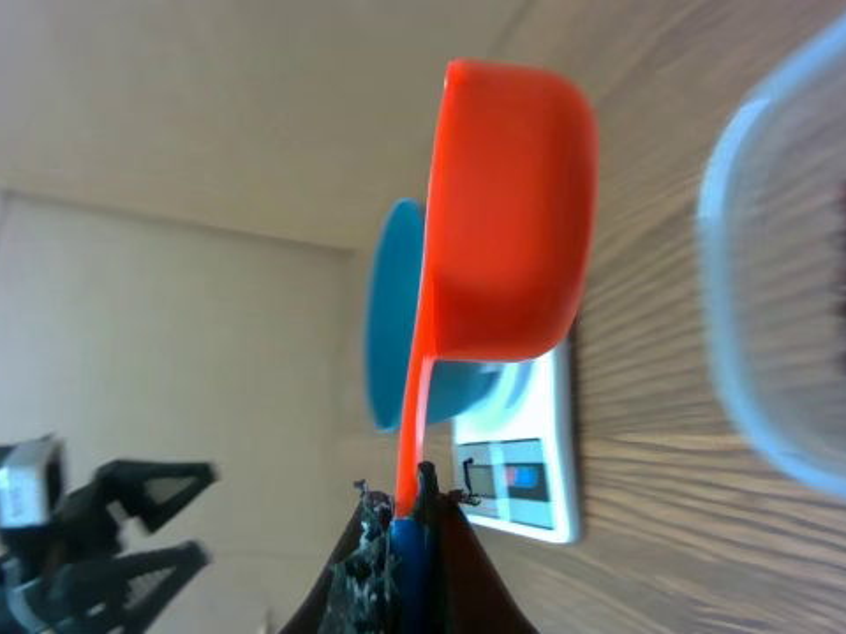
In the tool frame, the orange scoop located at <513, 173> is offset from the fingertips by 1.6 centimetres to the right, 5.1 centimetres up and 3.4 centimetres forward.
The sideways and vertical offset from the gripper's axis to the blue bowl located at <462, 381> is 2.1 centimetres to the right and 11.6 centimetres down.
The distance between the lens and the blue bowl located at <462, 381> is 36.0 centimetres.
